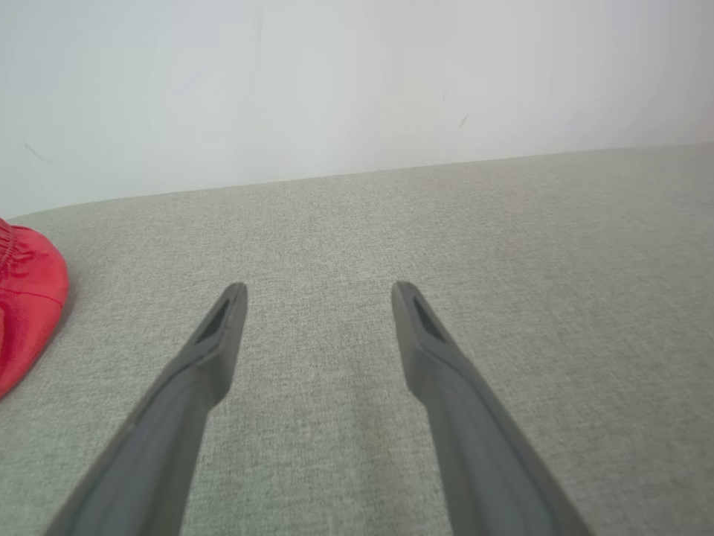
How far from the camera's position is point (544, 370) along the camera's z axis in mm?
169

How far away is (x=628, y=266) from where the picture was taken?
0.23m

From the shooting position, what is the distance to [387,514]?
0.12m

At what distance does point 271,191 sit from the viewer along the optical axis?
0.33m

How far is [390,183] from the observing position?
343 millimetres

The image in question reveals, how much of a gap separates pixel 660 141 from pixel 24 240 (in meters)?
0.82

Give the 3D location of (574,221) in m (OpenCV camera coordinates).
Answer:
(0.151, -0.032, 0.272)

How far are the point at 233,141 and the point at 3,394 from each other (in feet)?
1.33

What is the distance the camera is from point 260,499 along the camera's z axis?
0.12 m

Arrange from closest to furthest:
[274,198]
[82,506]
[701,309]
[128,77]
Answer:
[82,506] < [701,309] < [274,198] < [128,77]

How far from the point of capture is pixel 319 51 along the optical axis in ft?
1.48

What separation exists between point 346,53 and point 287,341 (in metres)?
0.41

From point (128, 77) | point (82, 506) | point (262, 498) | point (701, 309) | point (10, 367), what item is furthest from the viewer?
point (128, 77)

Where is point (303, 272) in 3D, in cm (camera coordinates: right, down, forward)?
(-3.3, 0.3, 22.0)

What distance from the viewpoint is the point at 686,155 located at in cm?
39.4

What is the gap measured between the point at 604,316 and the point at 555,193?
5.83 inches

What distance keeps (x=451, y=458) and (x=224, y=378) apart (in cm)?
5.2

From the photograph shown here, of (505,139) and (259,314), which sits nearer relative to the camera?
(259,314)

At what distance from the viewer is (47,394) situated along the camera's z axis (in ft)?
0.50

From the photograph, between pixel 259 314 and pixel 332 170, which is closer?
pixel 259 314

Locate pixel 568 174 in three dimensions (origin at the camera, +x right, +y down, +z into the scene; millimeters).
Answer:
(190, -84, 351)

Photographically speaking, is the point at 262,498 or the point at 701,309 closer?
the point at 262,498
